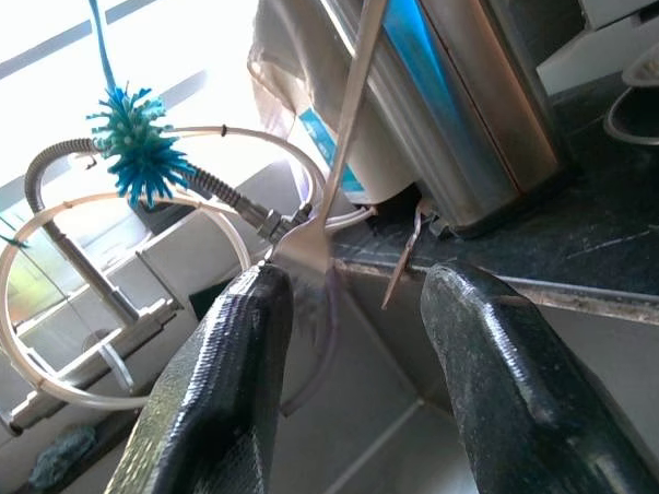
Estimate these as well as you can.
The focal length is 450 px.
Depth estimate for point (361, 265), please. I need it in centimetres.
Looks like 43.7 centimetres.
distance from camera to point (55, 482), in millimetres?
Roughly 411 millimetres from the viewpoint.
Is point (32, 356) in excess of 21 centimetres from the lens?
Yes
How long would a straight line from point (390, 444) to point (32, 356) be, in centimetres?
Roughly 40.3 centimetres in a straight line.
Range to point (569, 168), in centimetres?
It's 32.6 centimetres away.
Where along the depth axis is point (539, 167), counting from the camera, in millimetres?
Maybe 322 millimetres.
